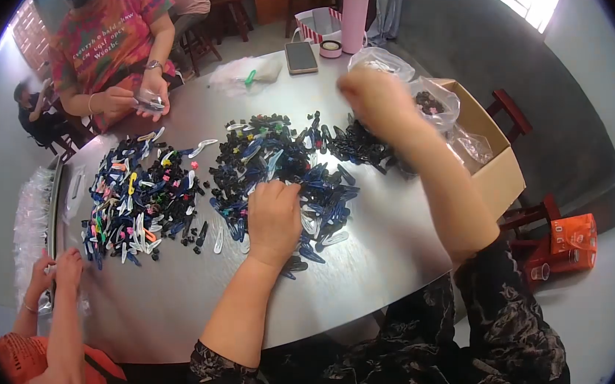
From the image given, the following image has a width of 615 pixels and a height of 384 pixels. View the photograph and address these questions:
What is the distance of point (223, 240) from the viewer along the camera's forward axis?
0.37 m

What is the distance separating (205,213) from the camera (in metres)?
0.39

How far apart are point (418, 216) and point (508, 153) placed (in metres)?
0.49

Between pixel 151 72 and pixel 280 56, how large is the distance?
0.36 m

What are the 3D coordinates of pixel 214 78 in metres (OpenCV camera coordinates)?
(-0.253, -0.311, 0.529)

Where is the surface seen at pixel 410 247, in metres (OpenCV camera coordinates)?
(0.207, 0.111, 0.416)

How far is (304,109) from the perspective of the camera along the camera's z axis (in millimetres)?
479

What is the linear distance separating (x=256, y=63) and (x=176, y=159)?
1.063 ft

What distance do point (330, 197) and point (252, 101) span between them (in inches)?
11.79

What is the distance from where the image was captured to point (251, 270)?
29.3 centimetres

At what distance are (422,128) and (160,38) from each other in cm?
75.6

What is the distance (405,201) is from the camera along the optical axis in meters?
0.41

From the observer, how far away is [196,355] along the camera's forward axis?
237mm

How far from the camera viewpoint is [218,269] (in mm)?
353

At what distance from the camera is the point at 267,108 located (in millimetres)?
476

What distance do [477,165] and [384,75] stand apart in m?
0.63

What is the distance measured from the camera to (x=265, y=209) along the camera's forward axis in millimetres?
315

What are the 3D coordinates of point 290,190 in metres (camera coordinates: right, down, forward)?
(-0.025, -0.002, 0.340)
